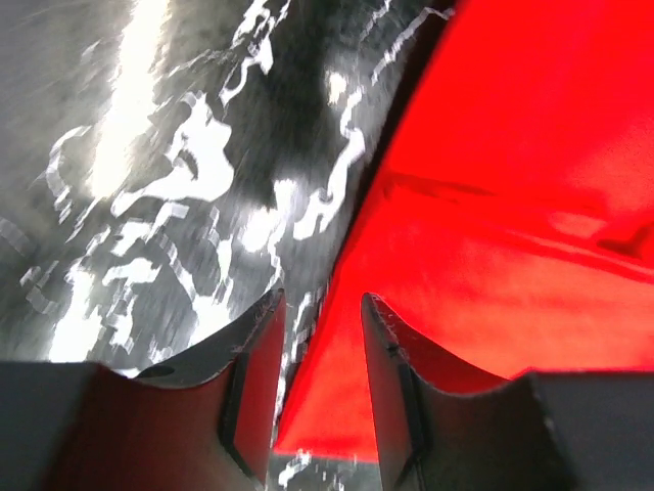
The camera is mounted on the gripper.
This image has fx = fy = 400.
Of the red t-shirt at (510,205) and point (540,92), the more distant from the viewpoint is the red t-shirt at (510,205).
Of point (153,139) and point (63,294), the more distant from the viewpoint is point (63,294).
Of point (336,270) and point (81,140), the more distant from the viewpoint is point (336,270).
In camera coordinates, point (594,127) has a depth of 16 centimeters.
